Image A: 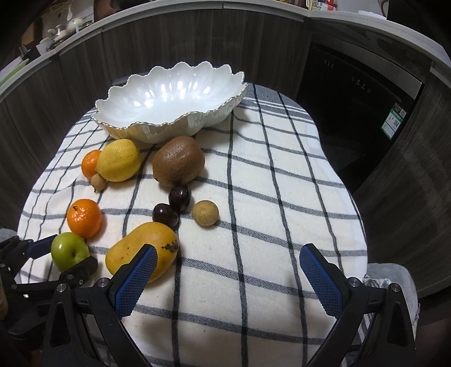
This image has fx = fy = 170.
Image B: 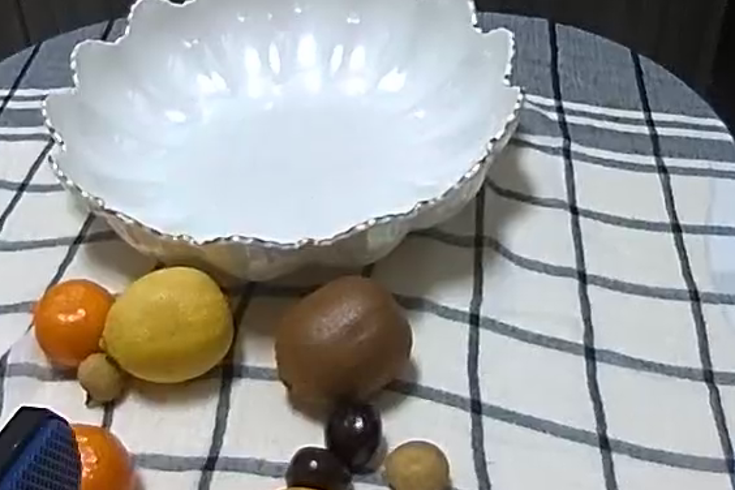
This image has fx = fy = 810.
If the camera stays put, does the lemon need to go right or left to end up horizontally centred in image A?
right
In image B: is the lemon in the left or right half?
left
